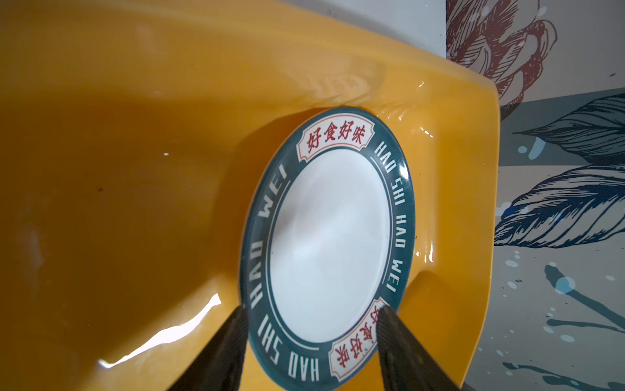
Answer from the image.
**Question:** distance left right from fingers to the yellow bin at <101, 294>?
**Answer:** Left 8.2 cm.

